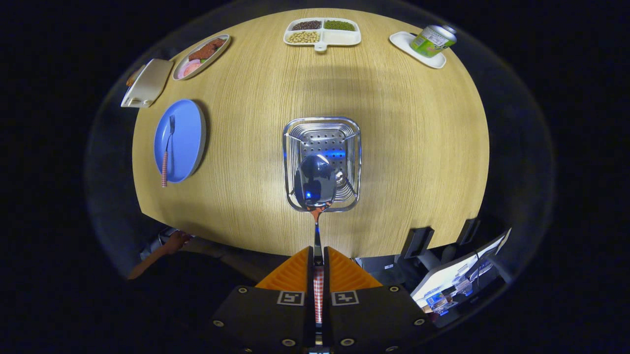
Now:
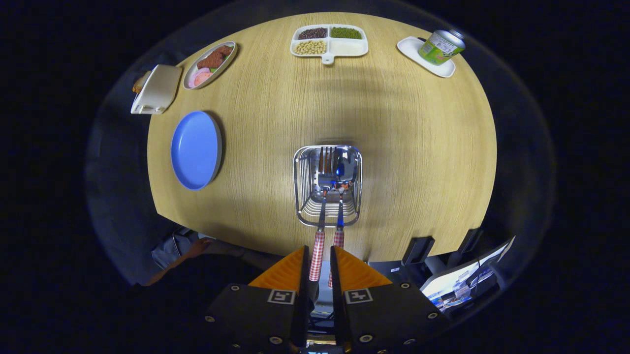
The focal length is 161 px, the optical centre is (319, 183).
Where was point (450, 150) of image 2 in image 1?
[444, 137]
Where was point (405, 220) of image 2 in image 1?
[403, 209]
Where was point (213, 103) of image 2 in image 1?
[200, 92]
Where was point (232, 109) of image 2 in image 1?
[219, 96]
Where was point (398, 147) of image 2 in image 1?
[392, 132]
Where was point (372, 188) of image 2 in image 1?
[367, 173]
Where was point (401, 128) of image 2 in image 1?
[395, 112]
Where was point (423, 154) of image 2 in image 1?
[418, 139]
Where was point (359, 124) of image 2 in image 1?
[351, 107]
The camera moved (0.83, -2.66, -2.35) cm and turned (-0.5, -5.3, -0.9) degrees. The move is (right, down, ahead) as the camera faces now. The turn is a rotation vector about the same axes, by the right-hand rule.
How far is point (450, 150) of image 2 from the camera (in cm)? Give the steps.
Same point in image 1: (444, 137)
Lens distortion: too large to triangulate
Depth ≈ 22.1 cm
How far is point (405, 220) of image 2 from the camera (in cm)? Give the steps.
Same point in image 1: (403, 209)
Lens distortion: too large to triangulate
Depth ≈ 26.9 cm
